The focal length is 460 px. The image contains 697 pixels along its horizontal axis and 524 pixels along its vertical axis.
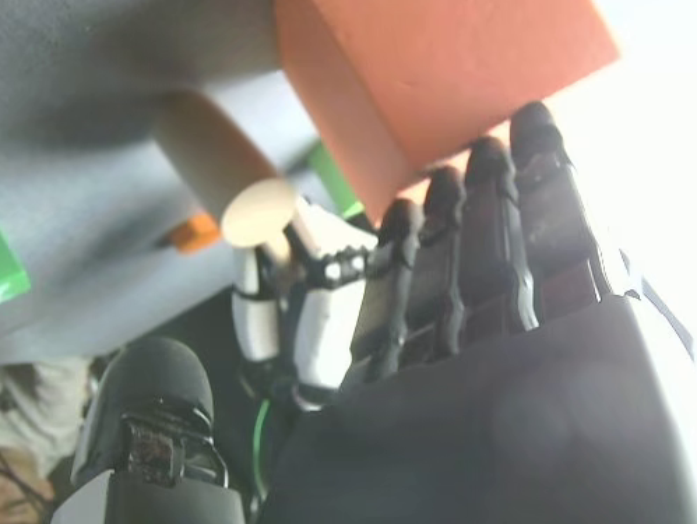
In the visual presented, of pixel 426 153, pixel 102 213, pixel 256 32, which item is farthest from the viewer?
pixel 102 213

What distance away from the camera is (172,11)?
7.55 inches

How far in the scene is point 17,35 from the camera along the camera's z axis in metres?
0.163

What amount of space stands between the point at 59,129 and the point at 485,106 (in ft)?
0.600

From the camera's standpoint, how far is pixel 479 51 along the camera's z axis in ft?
0.561

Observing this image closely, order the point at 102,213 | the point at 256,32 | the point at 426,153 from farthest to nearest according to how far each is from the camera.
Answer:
the point at 102,213, the point at 256,32, the point at 426,153

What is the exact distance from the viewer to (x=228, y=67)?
0.804 feet

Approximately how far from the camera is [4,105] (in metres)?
0.188

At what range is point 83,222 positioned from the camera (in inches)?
12.38

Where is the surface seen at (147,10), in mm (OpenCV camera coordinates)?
(-74, -93, 184)

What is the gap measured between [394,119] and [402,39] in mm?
30

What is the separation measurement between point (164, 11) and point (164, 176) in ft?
0.467

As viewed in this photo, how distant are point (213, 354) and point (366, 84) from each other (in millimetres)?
796

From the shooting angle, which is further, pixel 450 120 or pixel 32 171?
pixel 32 171

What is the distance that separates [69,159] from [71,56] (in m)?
0.071

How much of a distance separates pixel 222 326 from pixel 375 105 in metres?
0.782

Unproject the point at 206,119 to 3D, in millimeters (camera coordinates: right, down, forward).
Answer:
(-69, -69, 239)

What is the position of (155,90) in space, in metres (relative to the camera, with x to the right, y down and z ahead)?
(-0.089, -0.080, 0.231)

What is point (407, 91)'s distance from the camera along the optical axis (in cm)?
16.6

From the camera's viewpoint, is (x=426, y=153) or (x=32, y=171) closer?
(x=426, y=153)

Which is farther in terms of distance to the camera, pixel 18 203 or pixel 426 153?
pixel 18 203

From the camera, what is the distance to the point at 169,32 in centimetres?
20.2

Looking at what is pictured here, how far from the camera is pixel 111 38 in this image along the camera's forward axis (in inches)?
7.37
